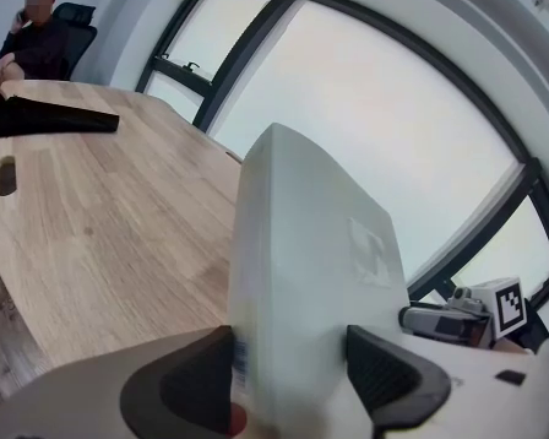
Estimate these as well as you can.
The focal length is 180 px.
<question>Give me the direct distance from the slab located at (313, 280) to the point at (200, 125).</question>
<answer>1315 mm</answer>
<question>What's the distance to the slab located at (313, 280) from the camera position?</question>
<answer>92 mm</answer>
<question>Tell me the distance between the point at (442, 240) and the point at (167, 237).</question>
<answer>1215 mm</answer>
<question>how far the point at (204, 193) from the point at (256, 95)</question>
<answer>947 mm</answer>
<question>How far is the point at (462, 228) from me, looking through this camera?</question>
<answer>727 mm</answer>
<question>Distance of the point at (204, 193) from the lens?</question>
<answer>413 mm</answer>
